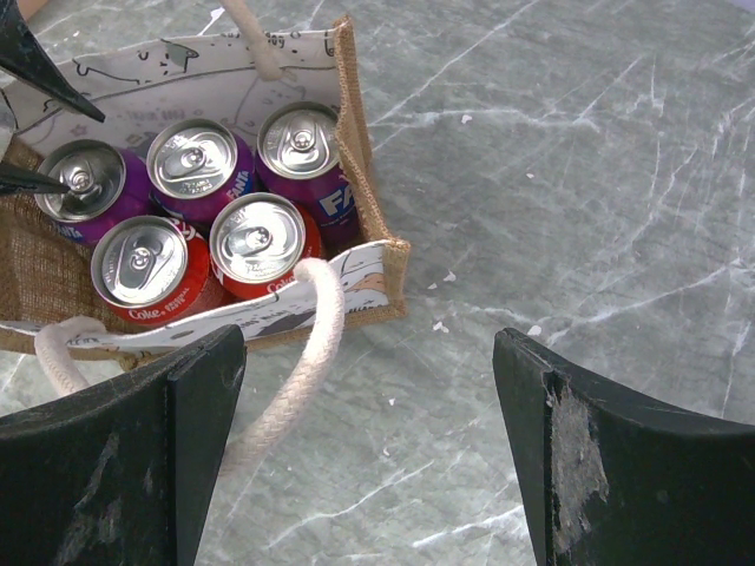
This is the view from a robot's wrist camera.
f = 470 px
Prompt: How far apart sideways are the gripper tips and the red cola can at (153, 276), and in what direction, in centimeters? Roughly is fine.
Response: left 12cm

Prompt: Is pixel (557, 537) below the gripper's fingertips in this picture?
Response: yes

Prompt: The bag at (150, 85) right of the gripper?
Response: no

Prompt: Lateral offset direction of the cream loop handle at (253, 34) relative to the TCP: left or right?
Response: left

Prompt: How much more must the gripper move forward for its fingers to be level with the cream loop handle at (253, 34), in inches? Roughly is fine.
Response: 7in

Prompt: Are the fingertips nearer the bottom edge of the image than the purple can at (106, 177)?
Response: yes

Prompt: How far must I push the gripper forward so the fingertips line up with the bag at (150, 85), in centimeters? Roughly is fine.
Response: 17cm

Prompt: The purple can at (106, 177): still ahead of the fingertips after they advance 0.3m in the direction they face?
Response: no

